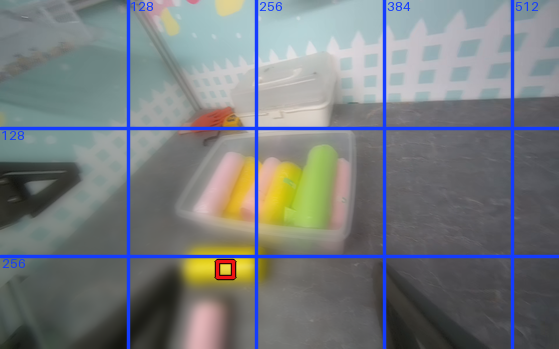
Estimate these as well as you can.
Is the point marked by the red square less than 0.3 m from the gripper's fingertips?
Yes.

